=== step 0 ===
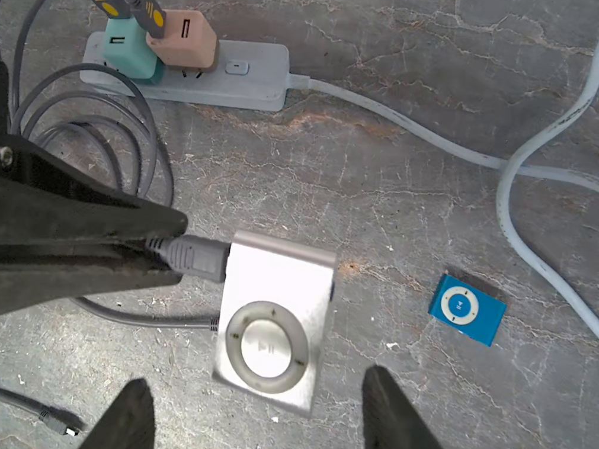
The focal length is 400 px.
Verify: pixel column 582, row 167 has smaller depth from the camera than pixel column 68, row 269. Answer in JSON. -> {"result": false}
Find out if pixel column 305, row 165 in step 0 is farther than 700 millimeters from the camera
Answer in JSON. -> {"result": false}
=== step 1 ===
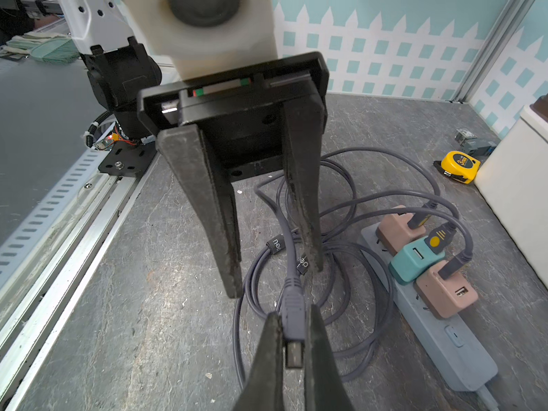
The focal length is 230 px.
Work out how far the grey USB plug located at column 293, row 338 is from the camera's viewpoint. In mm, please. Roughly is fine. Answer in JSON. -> {"result_mm": 85}
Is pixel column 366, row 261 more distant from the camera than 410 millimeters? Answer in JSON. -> {"result": false}
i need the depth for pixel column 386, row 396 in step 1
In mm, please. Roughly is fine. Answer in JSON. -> {"result_mm": 220}
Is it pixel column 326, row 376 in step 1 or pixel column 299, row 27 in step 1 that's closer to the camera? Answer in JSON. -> {"result": "pixel column 326, row 376 in step 1"}
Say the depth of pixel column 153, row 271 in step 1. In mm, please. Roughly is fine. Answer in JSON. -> {"result_mm": 294}
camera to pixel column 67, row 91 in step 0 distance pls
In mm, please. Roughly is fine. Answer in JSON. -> {"result_mm": 333}
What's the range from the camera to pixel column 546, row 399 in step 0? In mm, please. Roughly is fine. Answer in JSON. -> {"result_mm": 288}
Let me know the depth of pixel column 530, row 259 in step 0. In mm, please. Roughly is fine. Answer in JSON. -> {"result_mm": 285}
